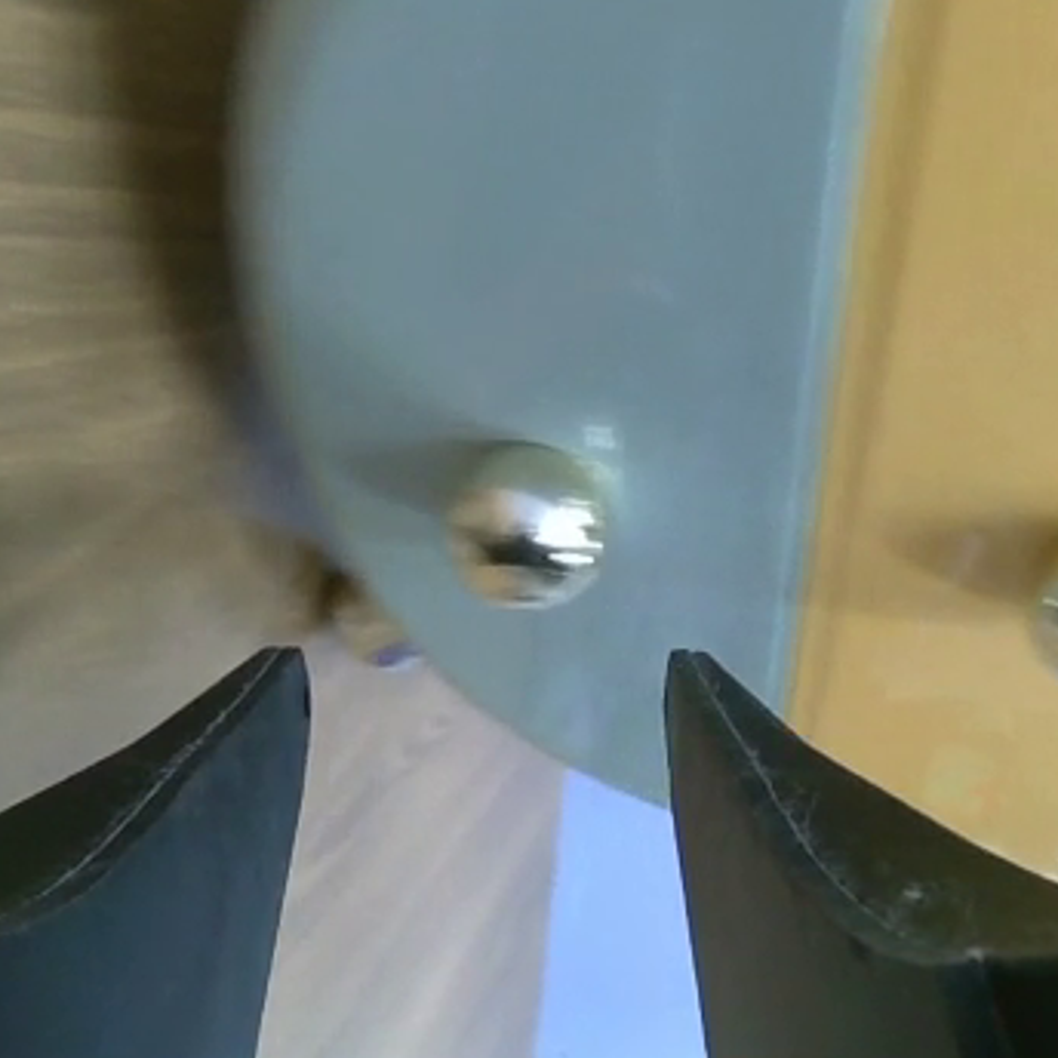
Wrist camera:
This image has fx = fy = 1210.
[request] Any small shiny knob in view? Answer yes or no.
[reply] yes
